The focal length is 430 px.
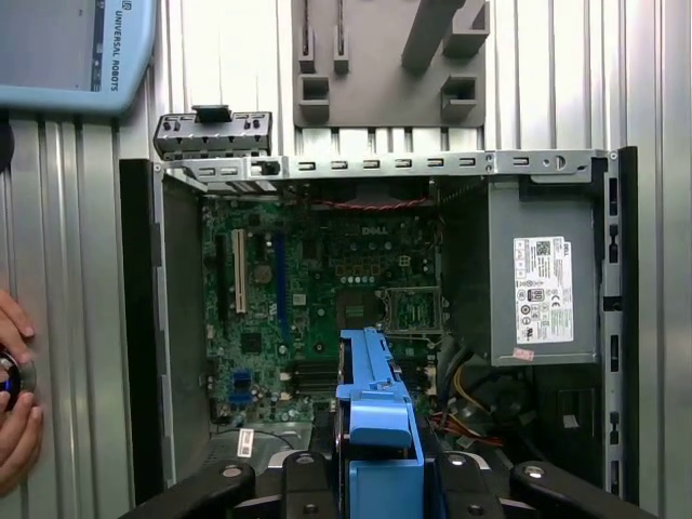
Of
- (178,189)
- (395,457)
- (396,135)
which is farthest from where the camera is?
(396,135)

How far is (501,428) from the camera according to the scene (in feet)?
1.487

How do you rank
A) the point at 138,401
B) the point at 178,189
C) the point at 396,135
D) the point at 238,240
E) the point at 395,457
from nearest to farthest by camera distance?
the point at 395,457, the point at 138,401, the point at 178,189, the point at 238,240, the point at 396,135

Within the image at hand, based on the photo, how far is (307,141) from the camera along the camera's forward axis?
46.4cm

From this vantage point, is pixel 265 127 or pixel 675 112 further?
pixel 675 112

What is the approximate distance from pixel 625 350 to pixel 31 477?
60.1 centimetres

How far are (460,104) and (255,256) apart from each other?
256 millimetres

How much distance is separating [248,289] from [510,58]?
38.0 centimetres

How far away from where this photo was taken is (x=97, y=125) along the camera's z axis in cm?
46.0

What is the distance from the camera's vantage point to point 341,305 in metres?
0.450

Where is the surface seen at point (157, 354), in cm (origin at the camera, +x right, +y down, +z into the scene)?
(-13.2, 6.2, 29.8)

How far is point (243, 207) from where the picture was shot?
44.7cm

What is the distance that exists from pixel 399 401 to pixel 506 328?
20.4 centimetres

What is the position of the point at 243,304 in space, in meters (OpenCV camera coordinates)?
(-0.104, 0.040, 0.435)

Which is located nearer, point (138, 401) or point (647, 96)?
point (138, 401)

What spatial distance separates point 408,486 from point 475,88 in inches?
15.84

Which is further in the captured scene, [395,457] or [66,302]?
[66,302]

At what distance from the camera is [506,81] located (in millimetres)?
467

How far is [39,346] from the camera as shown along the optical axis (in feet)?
1.534

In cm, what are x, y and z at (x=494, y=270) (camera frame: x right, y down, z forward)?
(10.8, 0.4, 31.1)

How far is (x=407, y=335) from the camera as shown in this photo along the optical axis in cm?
45.0

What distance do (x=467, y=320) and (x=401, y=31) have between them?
0.313 m

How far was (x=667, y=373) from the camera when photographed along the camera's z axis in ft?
1.567
